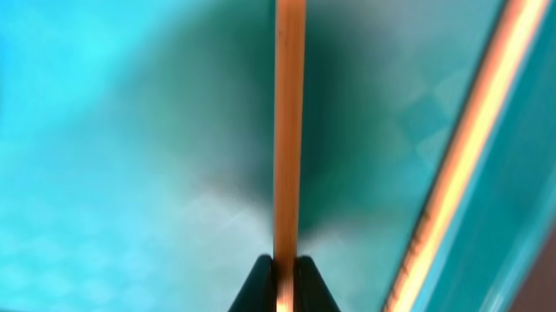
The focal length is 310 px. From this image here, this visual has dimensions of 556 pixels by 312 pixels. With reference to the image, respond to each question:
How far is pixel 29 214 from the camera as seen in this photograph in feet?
0.392

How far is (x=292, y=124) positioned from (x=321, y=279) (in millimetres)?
46

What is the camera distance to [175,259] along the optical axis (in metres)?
0.122

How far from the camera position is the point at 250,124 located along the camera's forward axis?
10.1 centimetres

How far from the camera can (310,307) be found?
62mm

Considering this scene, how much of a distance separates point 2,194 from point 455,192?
0.165 meters

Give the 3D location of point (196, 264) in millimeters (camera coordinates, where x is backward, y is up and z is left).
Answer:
(-122, -43, 32)

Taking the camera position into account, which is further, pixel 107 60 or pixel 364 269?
pixel 364 269

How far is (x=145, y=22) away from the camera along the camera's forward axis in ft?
0.304

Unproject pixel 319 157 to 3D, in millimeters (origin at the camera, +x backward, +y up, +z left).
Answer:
(-104, -1, -14)

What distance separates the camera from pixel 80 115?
4.09 inches

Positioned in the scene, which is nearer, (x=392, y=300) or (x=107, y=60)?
(x=107, y=60)

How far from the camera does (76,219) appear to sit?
0.389 ft

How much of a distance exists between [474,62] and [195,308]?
138 millimetres

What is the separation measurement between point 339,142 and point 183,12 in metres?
0.062

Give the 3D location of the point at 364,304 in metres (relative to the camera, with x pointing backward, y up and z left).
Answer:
(-0.124, -0.061, -0.036)

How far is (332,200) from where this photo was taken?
0.357 feet

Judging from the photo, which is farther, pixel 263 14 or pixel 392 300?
pixel 392 300

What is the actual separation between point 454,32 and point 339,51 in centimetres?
3.3

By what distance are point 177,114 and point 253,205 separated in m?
0.041

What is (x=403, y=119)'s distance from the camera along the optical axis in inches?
3.83
